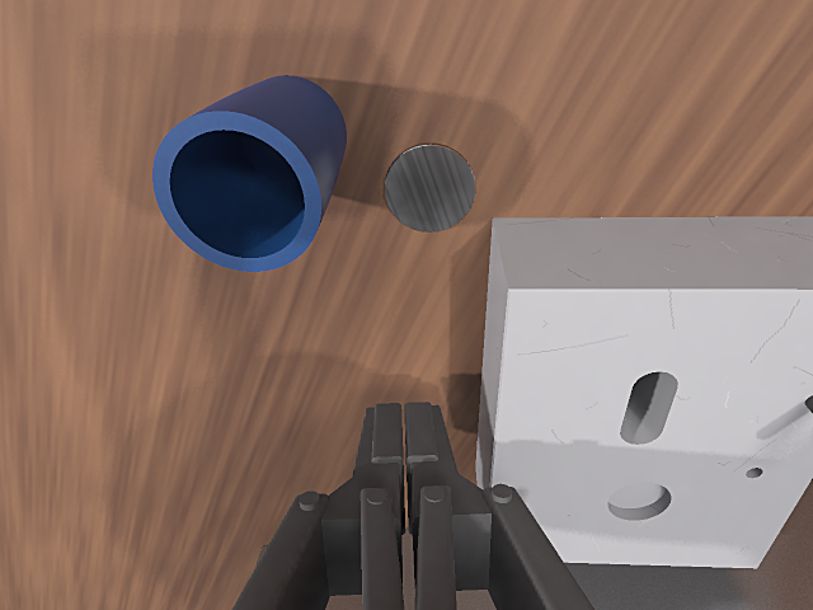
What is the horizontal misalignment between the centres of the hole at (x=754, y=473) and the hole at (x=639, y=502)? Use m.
About 0.031 m.

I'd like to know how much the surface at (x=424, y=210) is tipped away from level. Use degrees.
About 0°.

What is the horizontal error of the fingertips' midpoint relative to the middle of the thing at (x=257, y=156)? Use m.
About 0.090 m.

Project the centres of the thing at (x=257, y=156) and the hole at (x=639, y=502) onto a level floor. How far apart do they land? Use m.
About 0.134 m.

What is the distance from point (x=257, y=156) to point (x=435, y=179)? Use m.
About 0.046 m.

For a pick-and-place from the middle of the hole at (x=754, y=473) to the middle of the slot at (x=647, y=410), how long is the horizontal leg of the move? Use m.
About 0.040 m.

